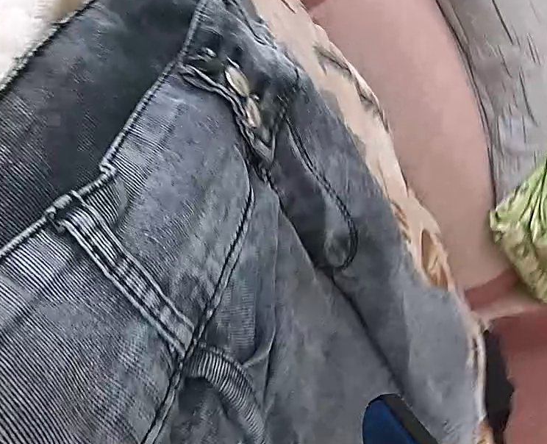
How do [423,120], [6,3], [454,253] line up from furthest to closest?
[454,253], [423,120], [6,3]

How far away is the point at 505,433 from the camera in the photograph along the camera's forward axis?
82.1 centimetres

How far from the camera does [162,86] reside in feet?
0.600

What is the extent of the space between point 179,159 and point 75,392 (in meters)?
0.099

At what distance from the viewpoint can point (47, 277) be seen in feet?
0.350

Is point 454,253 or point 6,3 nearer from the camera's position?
point 6,3

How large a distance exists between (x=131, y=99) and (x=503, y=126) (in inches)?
26.54

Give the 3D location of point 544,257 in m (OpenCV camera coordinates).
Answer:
(0.487, 0.048, 0.693)

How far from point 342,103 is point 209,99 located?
1.054ft

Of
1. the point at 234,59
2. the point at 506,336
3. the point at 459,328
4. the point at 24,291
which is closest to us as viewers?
the point at 24,291

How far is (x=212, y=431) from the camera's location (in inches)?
5.41

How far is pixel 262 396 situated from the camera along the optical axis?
0.535 feet

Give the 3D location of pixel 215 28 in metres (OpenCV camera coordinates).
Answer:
(-0.025, -0.098, 0.213)

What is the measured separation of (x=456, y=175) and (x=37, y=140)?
716mm

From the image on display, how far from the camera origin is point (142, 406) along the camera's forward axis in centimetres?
11.5

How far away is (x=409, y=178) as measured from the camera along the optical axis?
73.8cm

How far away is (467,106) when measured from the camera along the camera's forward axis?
2.202ft

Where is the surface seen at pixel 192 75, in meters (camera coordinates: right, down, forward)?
(-0.034, -0.066, 0.194)

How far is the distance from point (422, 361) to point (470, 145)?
465mm

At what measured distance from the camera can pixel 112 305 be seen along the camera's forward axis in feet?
0.401

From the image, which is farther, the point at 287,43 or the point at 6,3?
the point at 287,43

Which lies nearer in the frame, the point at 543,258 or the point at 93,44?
the point at 93,44

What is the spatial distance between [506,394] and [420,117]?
1.737 feet
